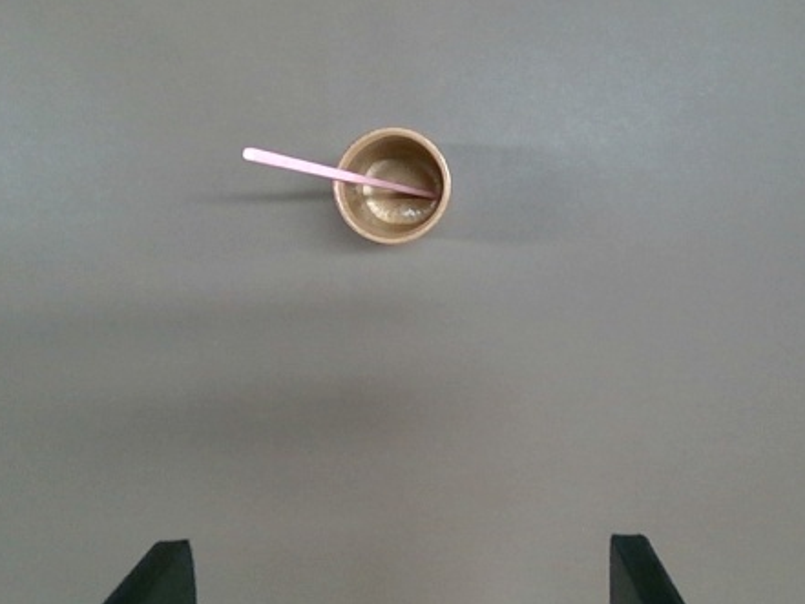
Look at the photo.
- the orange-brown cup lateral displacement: Left: 3.2 cm
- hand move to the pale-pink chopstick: Left: 6.0 cm / up: 10.3 cm / forward: 40.9 cm
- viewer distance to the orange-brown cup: 57.1 cm
